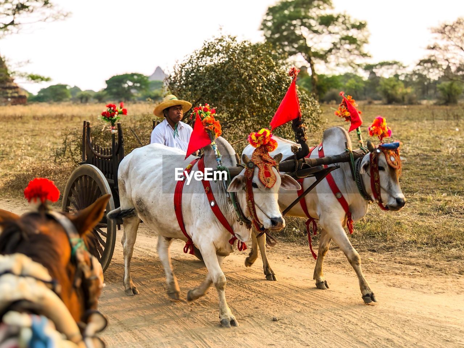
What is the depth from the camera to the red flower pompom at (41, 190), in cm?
241.6
